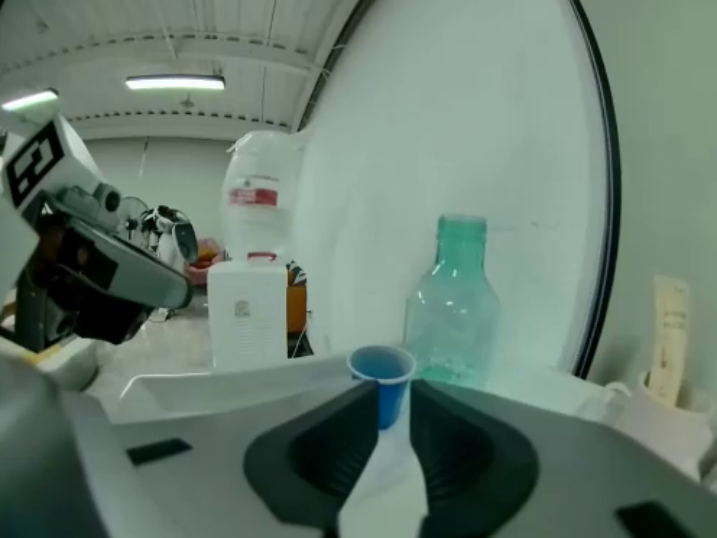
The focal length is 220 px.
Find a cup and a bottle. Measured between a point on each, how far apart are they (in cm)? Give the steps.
Cup: pixel (391, 366), depth ≈ 24.4 cm
Bottle: pixel (451, 310), depth ≈ 25.2 cm
Gap in the image plane ≈ 9.7 cm
Depth gap = 25.2 - 24.4 = 0.8 cm
Total distance = sqrt(gap in the image plane^2 + depth gap^2) = sqrt(9.7^2 + 0.8^2) = 9.7 cm
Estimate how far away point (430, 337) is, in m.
0.266
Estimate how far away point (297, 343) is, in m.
1.764
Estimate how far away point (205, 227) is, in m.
2.909
